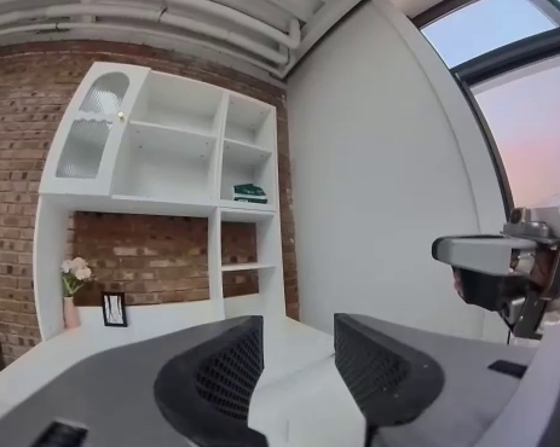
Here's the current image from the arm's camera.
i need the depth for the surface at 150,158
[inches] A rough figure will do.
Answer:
33
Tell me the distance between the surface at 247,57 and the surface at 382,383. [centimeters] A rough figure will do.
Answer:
183
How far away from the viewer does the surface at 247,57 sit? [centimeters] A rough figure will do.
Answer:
117
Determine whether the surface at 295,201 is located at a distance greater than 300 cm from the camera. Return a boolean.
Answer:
False
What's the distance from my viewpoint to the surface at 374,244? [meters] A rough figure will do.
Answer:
0.80
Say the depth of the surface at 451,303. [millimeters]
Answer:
479
